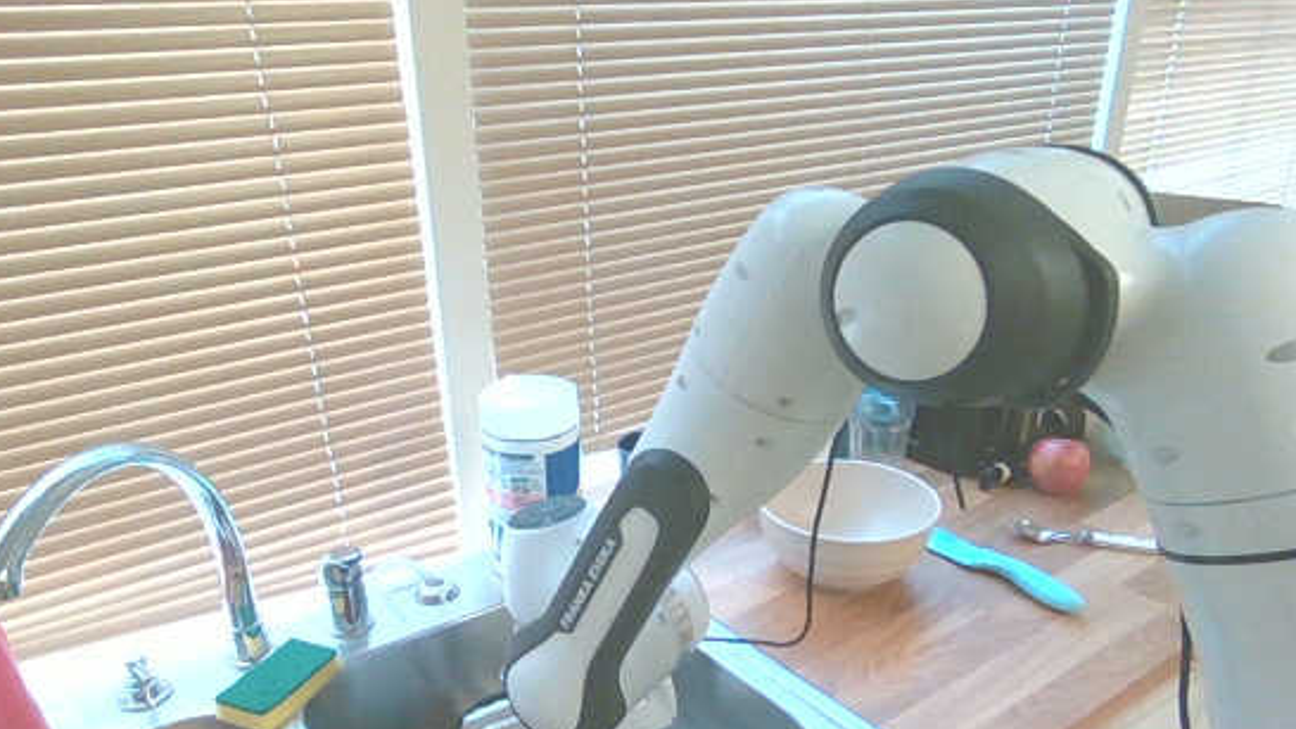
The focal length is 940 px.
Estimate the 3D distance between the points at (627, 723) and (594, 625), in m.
0.28
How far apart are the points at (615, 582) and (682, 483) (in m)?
0.09
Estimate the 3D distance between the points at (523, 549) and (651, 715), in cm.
23.4
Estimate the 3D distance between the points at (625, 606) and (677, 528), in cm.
6.9
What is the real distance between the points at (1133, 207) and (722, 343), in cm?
21.1
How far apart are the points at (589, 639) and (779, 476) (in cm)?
16.7
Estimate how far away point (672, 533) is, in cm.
57.2
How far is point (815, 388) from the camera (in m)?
0.53
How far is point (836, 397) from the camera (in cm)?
54.2
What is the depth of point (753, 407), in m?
0.55
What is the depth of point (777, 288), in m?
0.52
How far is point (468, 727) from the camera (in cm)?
80.6
